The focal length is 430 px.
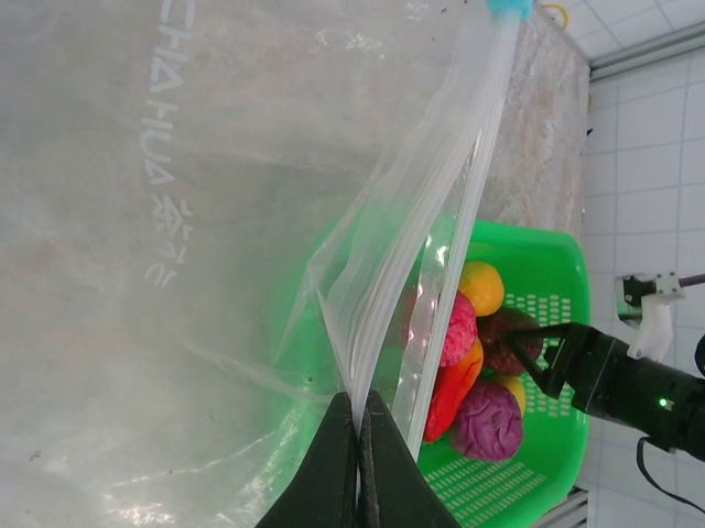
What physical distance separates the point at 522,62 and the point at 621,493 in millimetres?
667

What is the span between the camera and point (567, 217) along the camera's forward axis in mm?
660

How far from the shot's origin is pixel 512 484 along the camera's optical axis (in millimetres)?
410

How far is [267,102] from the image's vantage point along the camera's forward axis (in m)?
0.32

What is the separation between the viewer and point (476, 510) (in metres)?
0.37

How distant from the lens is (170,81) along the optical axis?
277 mm

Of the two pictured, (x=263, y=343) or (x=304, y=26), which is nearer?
(x=263, y=343)

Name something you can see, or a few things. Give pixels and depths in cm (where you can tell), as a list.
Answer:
- zipper [475,182]
- zip-top bag [165,220]: 27.5 cm

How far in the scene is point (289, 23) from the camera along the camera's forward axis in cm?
33.4

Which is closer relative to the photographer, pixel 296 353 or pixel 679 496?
pixel 296 353

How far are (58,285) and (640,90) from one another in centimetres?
87.5

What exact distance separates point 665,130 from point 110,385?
0.84m

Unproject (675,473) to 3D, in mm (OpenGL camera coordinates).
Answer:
(475, -303, -625)

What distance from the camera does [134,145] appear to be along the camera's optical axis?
263 mm

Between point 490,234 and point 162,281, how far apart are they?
0.809 ft

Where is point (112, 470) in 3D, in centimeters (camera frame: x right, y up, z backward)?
(-14.2, -12.2, -25.5)

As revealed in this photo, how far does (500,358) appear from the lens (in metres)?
0.44
